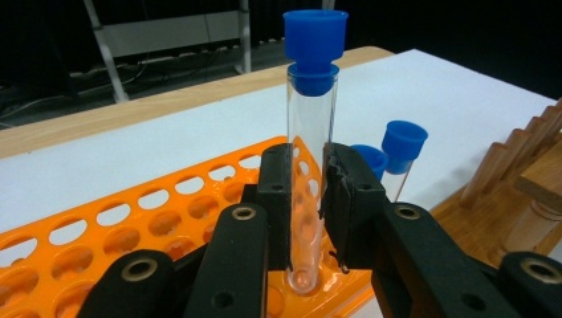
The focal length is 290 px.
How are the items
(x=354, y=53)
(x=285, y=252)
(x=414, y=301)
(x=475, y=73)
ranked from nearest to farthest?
1. (x=414, y=301)
2. (x=285, y=252)
3. (x=475, y=73)
4. (x=354, y=53)

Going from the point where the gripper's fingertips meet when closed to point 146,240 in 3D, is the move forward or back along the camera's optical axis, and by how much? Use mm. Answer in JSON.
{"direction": "forward", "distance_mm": 36}

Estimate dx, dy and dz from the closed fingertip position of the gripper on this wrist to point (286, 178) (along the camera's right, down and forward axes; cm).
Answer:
(-0.8, -0.2, -3.1)

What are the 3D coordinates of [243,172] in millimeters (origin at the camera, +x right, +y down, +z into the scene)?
(-25, 9, 193)

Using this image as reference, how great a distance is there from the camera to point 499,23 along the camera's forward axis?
2.733 ft

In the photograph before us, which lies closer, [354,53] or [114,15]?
[354,53]

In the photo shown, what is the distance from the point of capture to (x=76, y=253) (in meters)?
0.145

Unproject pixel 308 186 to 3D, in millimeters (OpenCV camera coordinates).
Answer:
(8, 8, 82)

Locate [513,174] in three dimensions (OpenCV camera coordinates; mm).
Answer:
(206, 13, 253)

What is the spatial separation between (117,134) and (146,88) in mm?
1582

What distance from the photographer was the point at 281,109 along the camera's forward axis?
354 mm

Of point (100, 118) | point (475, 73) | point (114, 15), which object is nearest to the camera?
point (100, 118)

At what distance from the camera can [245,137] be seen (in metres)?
0.307

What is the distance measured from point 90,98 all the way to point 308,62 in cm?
190.0

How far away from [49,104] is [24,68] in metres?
0.224

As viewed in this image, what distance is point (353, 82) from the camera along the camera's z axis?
42.3cm

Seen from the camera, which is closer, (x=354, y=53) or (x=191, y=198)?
(x=191, y=198)

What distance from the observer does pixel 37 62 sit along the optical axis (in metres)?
1.310

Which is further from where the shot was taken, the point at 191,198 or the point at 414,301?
the point at 191,198

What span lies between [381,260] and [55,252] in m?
0.156

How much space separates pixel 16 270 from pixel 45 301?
26 millimetres

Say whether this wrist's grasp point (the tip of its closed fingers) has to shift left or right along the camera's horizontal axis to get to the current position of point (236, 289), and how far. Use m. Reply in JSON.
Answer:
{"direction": "left", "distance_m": 0.017}

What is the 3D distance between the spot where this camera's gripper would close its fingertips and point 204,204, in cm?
8.3

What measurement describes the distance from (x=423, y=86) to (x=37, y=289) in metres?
0.464

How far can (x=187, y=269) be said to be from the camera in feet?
0.225

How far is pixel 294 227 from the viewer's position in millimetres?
90

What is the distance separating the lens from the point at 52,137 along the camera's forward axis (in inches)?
12.76
